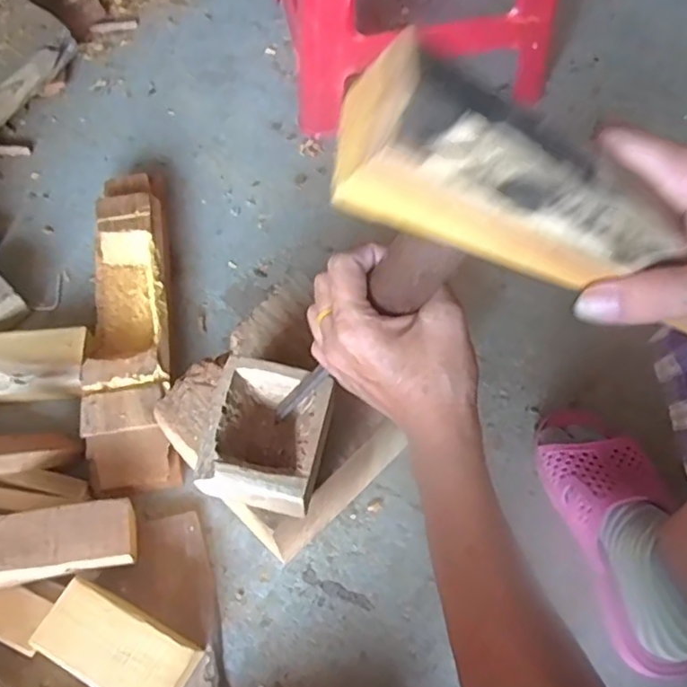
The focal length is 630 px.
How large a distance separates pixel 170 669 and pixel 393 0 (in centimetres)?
102.1

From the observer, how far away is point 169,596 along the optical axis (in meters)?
0.581

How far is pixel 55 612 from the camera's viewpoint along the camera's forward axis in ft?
1.724

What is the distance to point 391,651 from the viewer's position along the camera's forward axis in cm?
55.8

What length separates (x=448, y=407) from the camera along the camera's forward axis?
1.098ft

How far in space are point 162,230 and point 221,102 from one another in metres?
0.278

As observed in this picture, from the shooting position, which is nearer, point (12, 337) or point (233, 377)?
point (233, 377)

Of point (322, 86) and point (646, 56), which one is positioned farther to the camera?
point (646, 56)

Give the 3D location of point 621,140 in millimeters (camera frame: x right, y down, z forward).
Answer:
(115, -84, 264)

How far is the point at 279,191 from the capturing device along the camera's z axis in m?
0.839

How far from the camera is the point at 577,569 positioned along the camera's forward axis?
0.595m

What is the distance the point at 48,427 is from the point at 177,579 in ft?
0.751

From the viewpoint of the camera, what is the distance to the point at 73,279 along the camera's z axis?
0.775 m

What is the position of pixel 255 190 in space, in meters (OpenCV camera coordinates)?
(-0.117, -0.202, 0.841)

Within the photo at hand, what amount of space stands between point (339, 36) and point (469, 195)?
0.638 m

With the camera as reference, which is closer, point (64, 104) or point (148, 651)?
point (148, 651)

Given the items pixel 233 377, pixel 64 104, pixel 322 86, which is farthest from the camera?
pixel 64 104

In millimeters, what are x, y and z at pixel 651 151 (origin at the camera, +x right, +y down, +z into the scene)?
(126, -78, 259)

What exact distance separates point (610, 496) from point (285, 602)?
1.039ft

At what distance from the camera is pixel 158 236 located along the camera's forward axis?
75.0 cm

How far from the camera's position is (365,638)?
0.565 metres

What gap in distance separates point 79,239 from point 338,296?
0.582 m

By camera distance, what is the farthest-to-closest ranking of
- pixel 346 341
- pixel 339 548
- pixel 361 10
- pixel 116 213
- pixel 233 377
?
1. pixel 361 10
2. pixel 116 213
3. pixel 339 548
4. pixel 233 377
5. pixel 346 341
